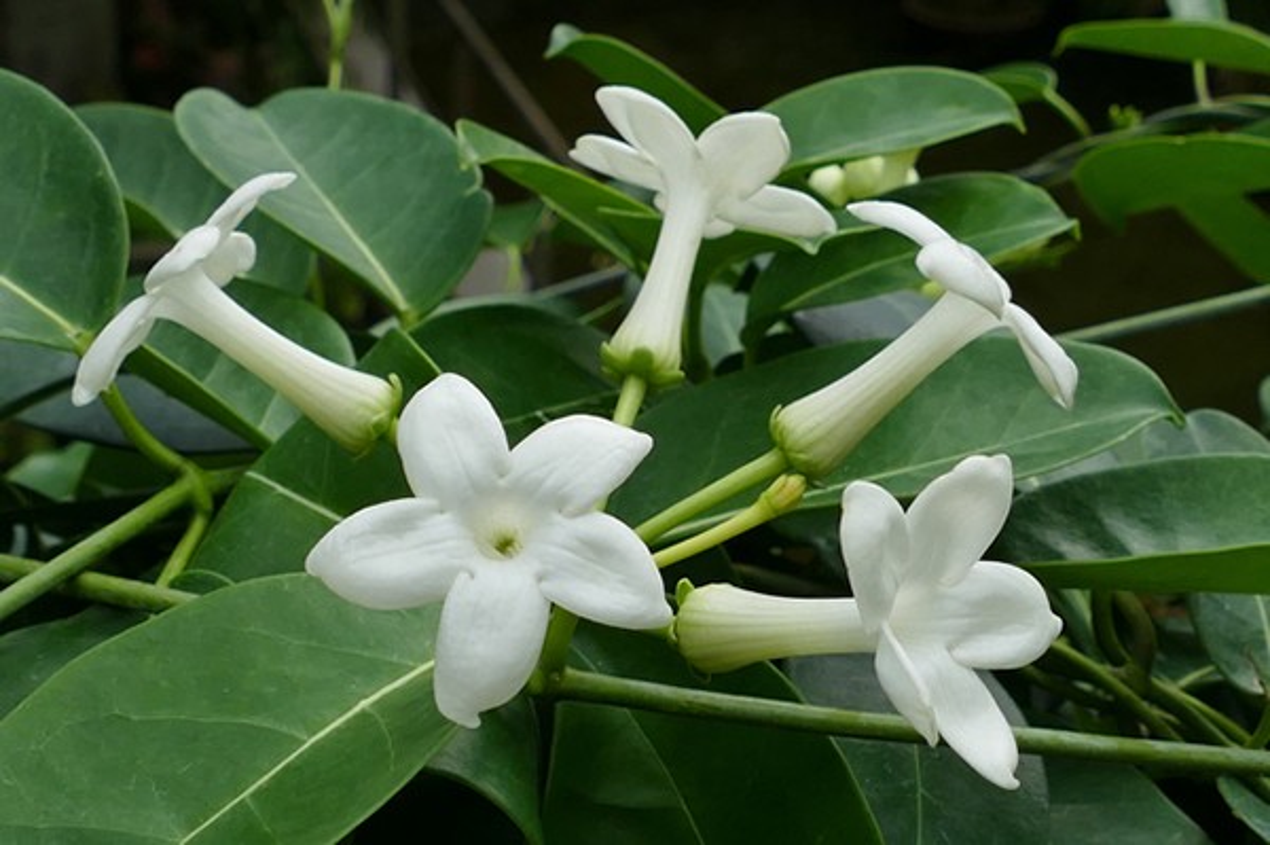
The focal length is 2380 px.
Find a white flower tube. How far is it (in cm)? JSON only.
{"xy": [904, 613], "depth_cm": 27.6}
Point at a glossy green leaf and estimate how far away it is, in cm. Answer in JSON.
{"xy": [909, 430], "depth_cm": 33.1}
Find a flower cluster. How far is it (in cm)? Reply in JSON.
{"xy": [574, 460], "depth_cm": 26.8}
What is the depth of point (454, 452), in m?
0.267
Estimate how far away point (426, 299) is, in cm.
38.4
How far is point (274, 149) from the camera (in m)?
0.411
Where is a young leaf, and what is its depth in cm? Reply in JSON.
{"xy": [358, 200], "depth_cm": 40.2}
